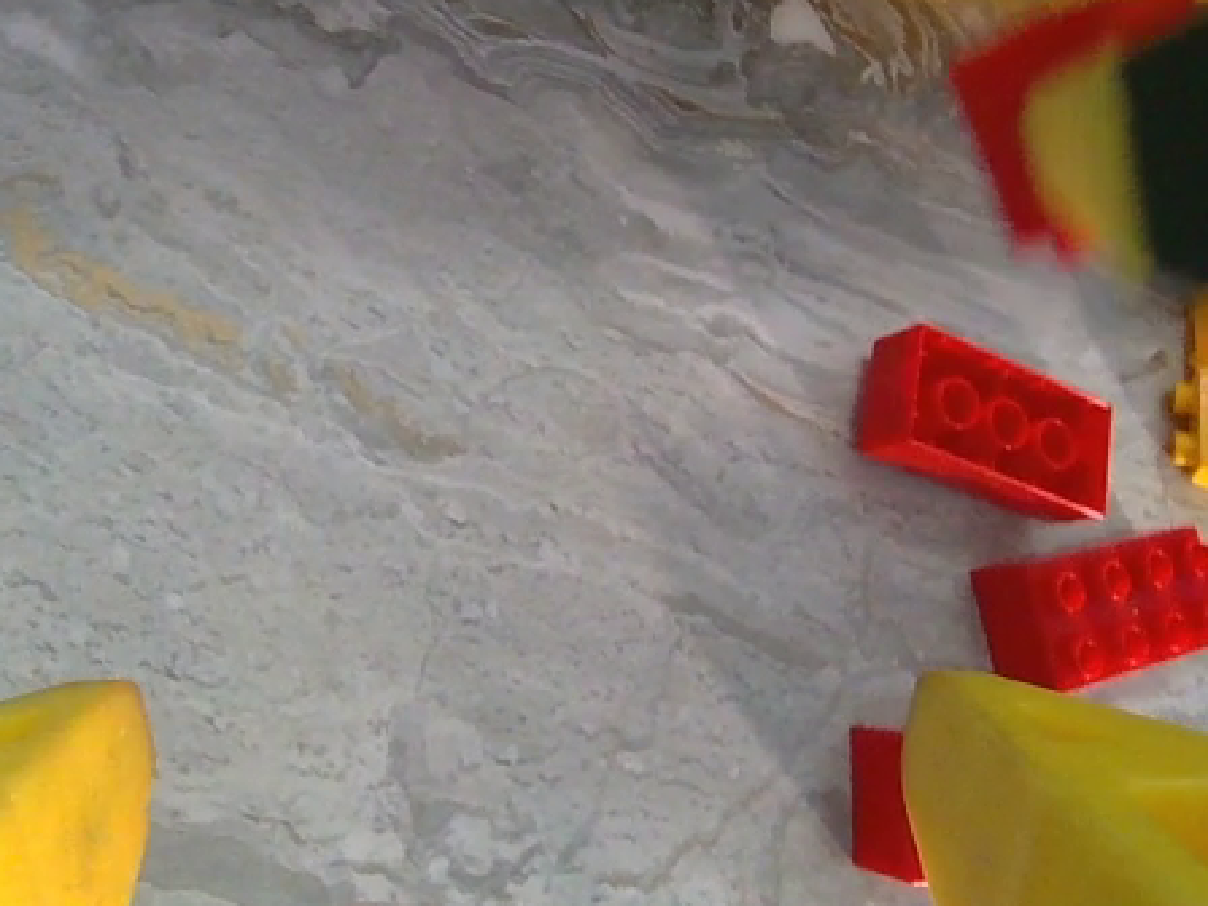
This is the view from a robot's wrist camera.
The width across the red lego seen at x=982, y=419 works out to 0.035m.
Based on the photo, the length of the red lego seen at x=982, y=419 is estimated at 0.068m.
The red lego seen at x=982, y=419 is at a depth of 0.265m.
